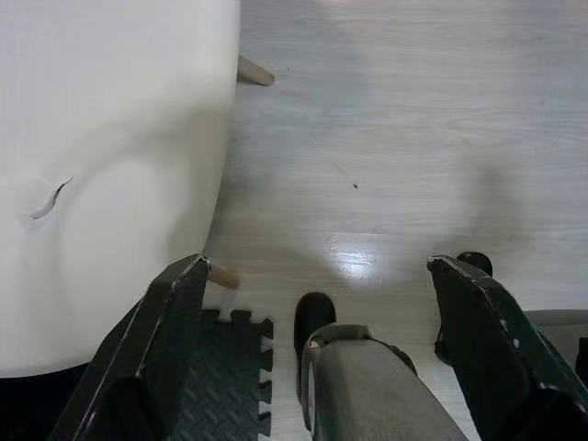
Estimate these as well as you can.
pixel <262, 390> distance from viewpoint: 62 centimeters
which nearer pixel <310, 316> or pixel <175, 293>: pixel <175, 293>
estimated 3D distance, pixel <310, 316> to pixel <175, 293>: 56 centimeters
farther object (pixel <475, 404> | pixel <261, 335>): pixel <261, 335>
